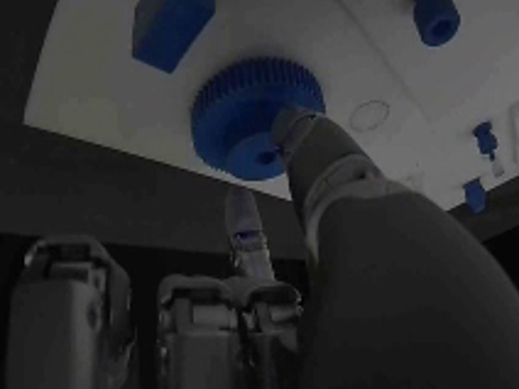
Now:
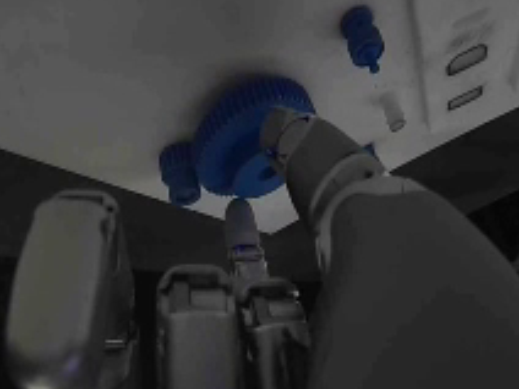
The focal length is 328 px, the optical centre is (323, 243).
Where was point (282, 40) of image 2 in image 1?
[444, 139]
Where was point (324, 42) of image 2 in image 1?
[464, 137]
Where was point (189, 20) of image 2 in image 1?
[403, 137]
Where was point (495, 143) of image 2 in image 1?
out of view
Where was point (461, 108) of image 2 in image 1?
out of view
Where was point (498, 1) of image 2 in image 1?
out of view
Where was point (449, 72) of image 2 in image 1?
out of view
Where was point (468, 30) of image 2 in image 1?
out of view
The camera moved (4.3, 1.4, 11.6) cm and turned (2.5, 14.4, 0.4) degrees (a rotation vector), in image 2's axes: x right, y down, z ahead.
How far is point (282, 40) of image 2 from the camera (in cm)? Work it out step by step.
In image 1: (444, 139)
Lens distortion: too large to triangulate
Depth ≈ 11.7 cm
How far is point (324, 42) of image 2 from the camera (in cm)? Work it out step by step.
In image 1: (464, 137)
Lens distortion: too large to triangulate
Depth ≈ 12.6 cm
